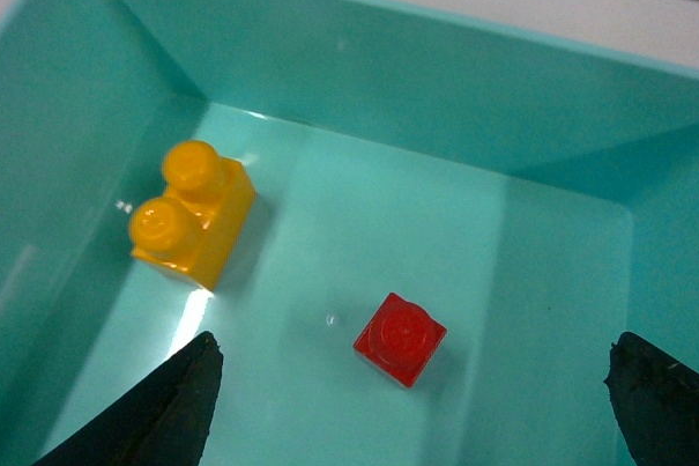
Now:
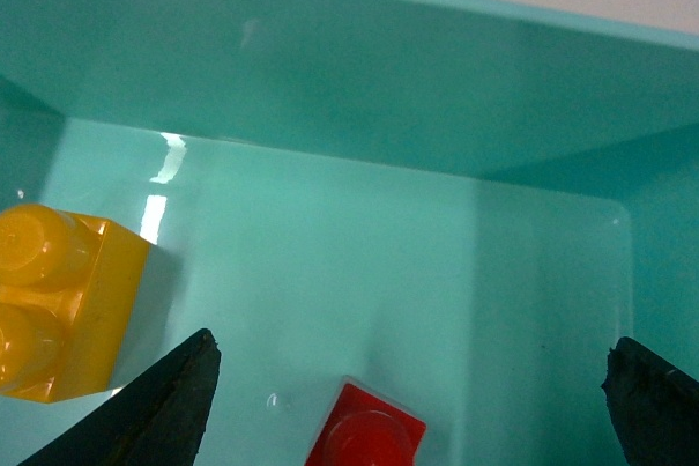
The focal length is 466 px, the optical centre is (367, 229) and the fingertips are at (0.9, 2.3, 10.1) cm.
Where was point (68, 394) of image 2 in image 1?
[195, 279]
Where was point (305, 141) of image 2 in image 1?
[376, 134]
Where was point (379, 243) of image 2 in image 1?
[425, 214]
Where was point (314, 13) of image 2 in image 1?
[388, 34]
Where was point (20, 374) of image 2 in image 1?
[173, 250]
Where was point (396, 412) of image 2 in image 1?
[425, 312]
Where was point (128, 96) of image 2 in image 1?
[254, 87]
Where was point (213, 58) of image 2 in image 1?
[320, 62]
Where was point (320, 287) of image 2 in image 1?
[376, 240]
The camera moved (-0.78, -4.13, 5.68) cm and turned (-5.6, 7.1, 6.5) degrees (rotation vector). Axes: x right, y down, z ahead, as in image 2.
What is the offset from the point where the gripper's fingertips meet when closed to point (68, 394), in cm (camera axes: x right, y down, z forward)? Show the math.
Match in image 1: (195, 279)
Lens distortion: small
Without the rotation = (195, 279) rotated by (5.6, -7.1, -6.5) degrees = (132, 258)
Disparity in y = 258 − 394 = -136 px
Pixels from centre = 258 − 229 = 29 px
Depth = (focal length × move down − pixels from centre × move ahead) / disparity = (466 × (-4.13) − 29 × 5.68) / (-136) = (-1924.58 − 164.72) / (-136) = -2089.3 / (-136) = 15.4 cm
Right of the camera = (x − centre x) × depth / focal length = (68 − 367) × 15.4 / 466 = -9.9 cm
Down from the camera = (y − centre y) × depth / focal length = (394 − 229) × 15.4 / 466 = 5.5 cm
From the fingertips = (right, down, depth) − fingertips = (-9.9, 5.5, 15.4) − (0.9, 2.3, 10.1) = (-10.8, 3.2, 5.3) cm
Between the fingers? no
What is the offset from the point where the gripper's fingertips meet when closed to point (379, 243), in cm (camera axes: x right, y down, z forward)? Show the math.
Match in image 1: (425, 214)
Lens distortion: small
Without the rotation = (425, 214) rotated by (5.6, -7.1, -6.5) degrees = (363, 165)
Disparity in y = 165 − 243 = -78 px
Pixels from centre = 165 − 229 = -64 px
Depth = (focal length × move down − pixels from centre × move ahead) / disparity = (466 × (-4.13) − (-64) × 5.68) / (-78) = (-1924.58 − (-363.52)) / (-78) = -1561.06 / (-78) = 20.0 cm
Right of the camera = (x − centre x) × depth / focal length = (379 − 367) × 20.0 / 466 = 0.5 cm
Down from the camera = (y − centre y) × depth / focal length = (243 − 229) × 20.0 / 466 = 0.6 cm
From the fingertips = (right, down, depth) − fingertips = (0.5, 0.6, 20.0) − (0.9, 2.3, 10.1) = (-0.4, -1.7, 9.9) cm
Between the fingers? no
